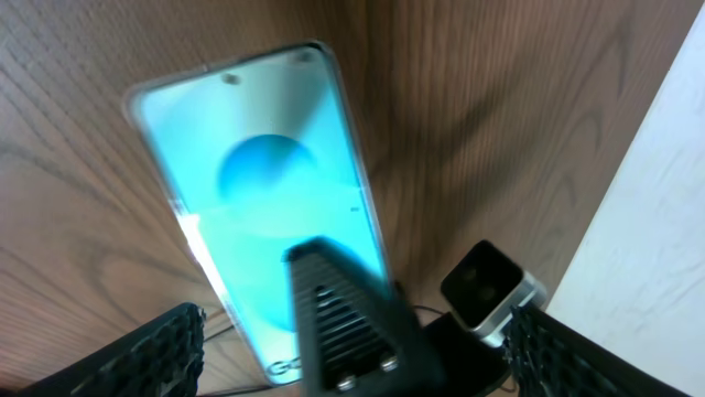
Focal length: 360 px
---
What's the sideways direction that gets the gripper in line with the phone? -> left
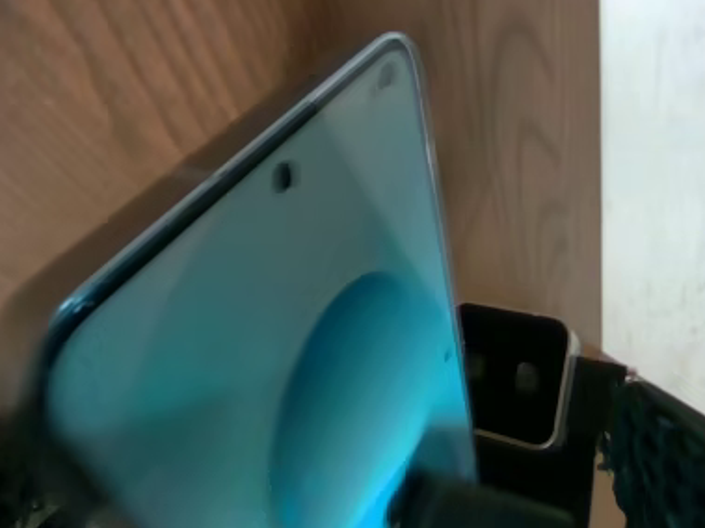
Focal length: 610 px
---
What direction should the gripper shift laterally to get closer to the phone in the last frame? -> right
